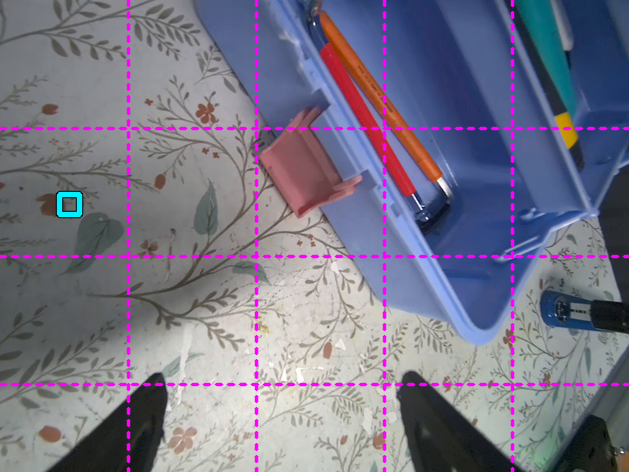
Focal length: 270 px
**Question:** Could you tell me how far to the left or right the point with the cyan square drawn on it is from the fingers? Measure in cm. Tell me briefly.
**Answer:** Something like 11 centimeters left.

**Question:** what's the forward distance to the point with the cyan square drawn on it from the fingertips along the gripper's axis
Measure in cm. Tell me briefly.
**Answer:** Estimated 7 centimeters.

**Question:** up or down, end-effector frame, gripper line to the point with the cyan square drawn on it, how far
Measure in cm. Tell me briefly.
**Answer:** Just 4 centimeters up.

